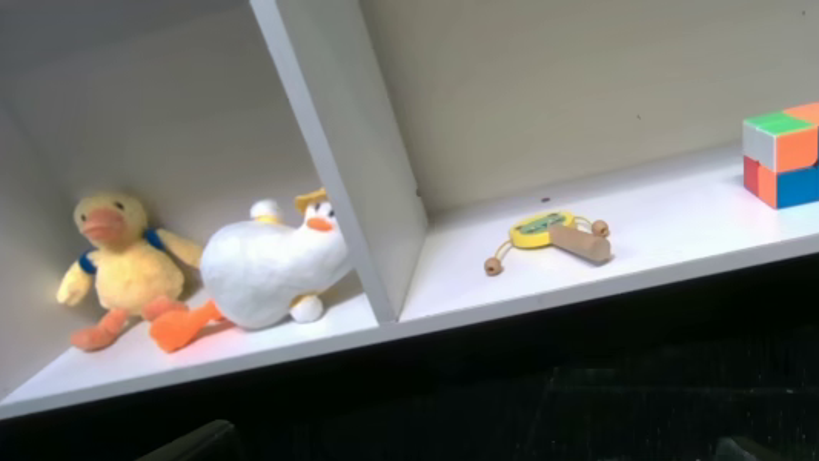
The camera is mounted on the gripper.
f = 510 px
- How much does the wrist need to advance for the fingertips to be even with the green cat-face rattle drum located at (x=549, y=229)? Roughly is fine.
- 27 centimeters along the approach axis.
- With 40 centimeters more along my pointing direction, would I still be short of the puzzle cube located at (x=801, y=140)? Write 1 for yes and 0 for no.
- 0
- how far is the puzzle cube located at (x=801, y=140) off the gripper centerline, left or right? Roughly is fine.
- It's 19 centimeters to the right.
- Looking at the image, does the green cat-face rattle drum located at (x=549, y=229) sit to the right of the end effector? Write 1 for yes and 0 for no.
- 1
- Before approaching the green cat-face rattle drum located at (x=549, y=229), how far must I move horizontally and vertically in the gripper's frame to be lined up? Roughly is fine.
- Move 4 centimeters to the right and 7 centimeters down.
